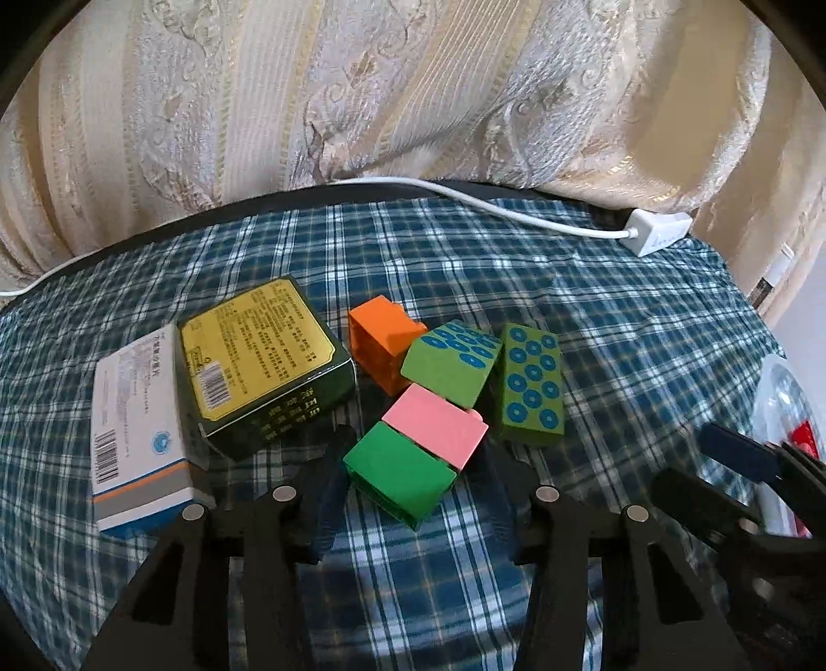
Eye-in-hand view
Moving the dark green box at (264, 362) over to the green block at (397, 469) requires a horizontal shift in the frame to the right.
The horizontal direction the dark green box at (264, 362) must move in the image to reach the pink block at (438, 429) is right.
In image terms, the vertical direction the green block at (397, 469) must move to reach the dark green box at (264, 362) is up.
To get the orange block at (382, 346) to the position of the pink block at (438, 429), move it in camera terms 0.021 m right, 0.028 m down and 0.024 m back.
